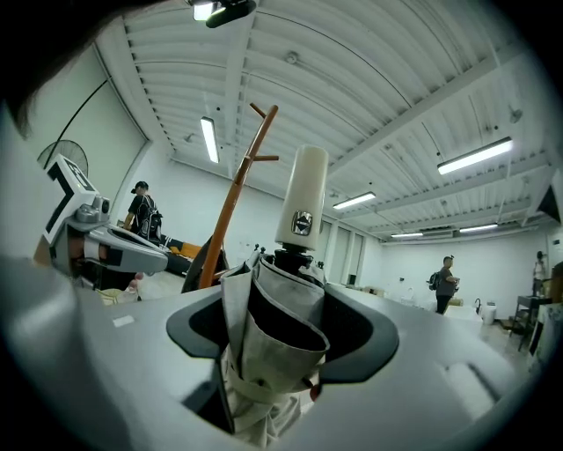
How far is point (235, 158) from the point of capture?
2758mm

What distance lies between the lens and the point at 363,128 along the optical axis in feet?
4.428

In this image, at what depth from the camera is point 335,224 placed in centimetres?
433.5

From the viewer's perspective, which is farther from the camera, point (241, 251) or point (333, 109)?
point (241, 251)

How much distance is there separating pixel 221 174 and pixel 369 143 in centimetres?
336.1

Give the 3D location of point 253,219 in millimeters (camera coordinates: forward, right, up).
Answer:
(3539, -772, 24)

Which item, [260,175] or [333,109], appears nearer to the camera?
[333,109]

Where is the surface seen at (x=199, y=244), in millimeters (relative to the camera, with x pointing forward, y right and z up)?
(2989, -2082, -597)

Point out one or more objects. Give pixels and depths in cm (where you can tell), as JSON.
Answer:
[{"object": "umbrella", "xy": [274, 353]}, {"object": "badge", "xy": [301, 223], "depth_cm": 10.5}]

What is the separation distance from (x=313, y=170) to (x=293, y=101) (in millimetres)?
1846

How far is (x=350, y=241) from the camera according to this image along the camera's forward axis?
438.1 cm

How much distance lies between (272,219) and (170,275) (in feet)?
9.052

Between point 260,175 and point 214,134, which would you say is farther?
point 260,175

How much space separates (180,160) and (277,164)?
2782mm

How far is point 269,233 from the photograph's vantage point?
11.851ft

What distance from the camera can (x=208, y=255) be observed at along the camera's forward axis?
0.330 meters

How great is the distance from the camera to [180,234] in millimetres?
2860

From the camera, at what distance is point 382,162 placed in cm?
176.1
